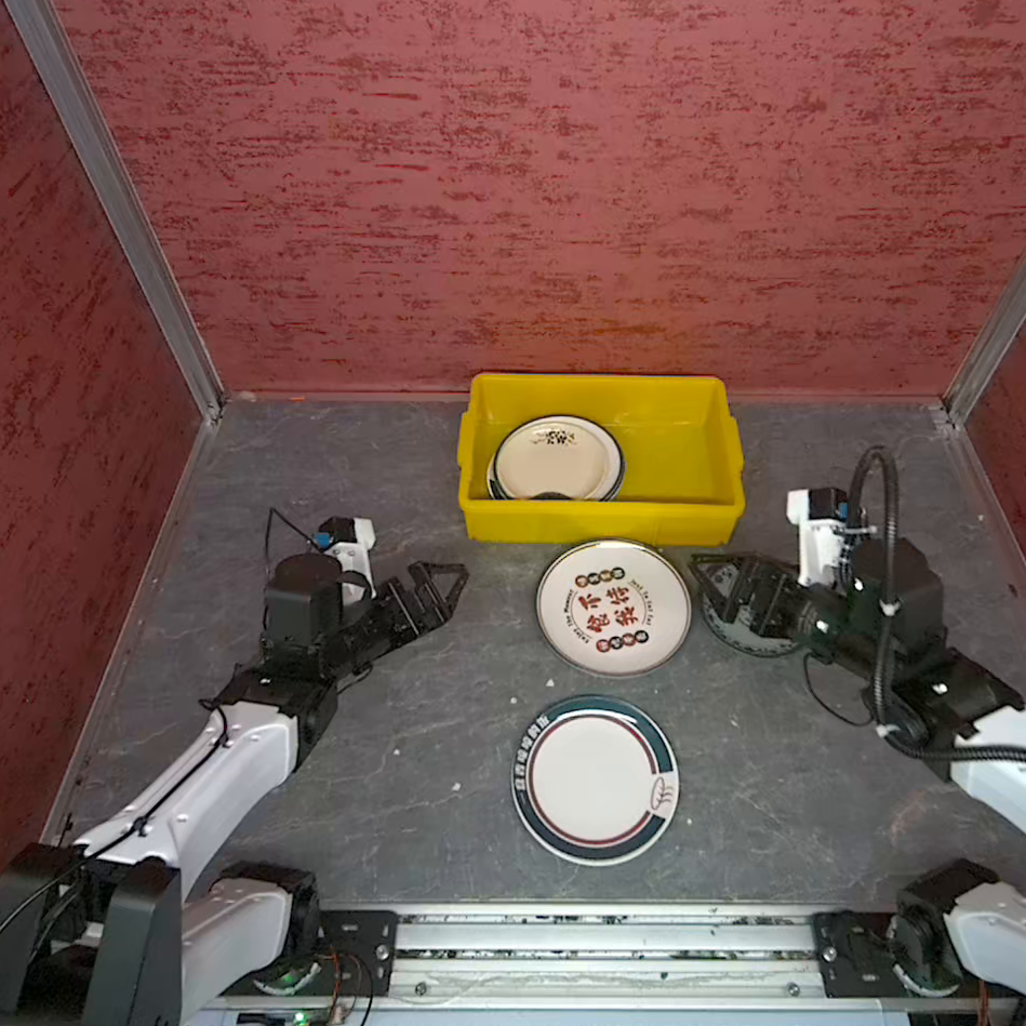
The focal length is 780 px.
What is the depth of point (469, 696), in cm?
92.9
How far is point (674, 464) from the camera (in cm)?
114.5
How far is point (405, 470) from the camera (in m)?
1.157
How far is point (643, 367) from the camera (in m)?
1.247
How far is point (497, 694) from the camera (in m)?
0.930
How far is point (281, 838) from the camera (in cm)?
82.4
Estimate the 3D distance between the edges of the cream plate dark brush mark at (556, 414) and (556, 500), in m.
0.142
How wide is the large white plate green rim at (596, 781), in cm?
17.9
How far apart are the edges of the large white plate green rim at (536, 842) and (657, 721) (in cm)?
18.3
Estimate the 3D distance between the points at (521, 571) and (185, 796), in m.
0.580
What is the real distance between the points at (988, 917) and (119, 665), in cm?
98.3
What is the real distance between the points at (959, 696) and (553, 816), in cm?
43.8
